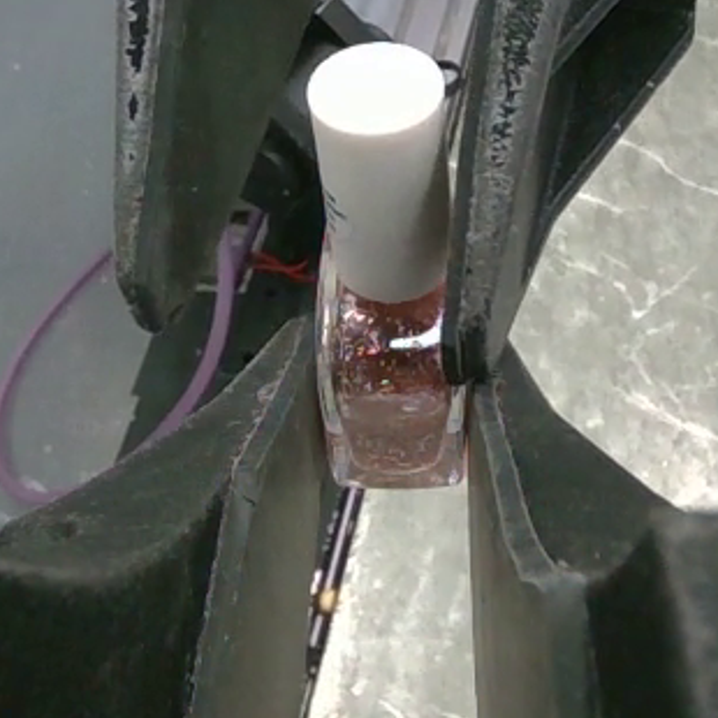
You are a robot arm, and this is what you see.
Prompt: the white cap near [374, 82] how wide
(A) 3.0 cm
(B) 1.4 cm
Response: (B) 1.4 cm

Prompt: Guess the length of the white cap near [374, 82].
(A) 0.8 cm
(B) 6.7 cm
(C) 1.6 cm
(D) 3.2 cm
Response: (D) 3.2 cm

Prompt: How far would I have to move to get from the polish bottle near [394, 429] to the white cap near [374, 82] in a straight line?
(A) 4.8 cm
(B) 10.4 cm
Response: (A) 4.8 cm

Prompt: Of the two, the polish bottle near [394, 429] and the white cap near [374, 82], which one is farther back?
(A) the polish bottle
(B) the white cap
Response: (A) the polish bottle

